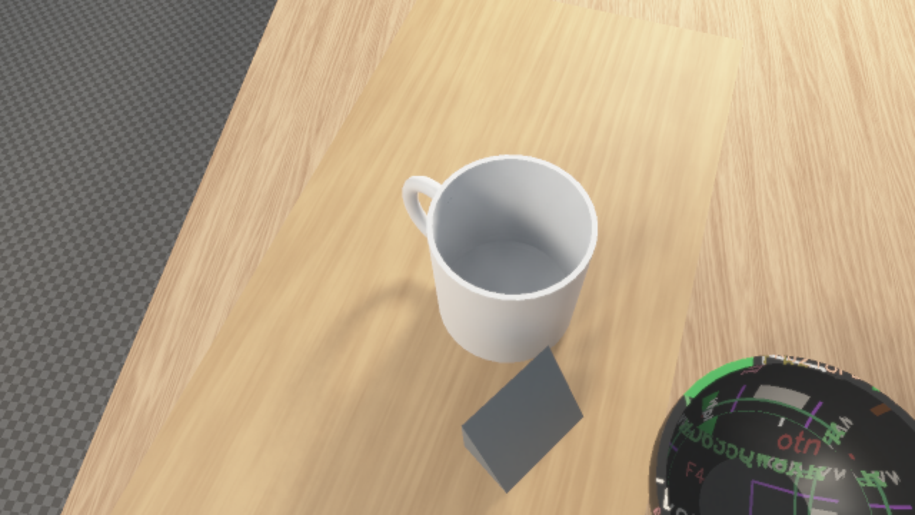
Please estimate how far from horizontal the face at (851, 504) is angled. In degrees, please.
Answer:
44 deg.
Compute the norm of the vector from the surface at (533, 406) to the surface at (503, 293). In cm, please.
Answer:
9 centimeters.
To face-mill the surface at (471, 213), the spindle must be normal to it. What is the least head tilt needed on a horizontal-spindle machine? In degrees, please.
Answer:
0 deg.
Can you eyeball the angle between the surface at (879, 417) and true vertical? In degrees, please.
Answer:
3 deg.
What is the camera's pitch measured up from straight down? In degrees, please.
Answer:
29 deg.
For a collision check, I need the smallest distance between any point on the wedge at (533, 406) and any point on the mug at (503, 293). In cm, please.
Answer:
1 centimeter.
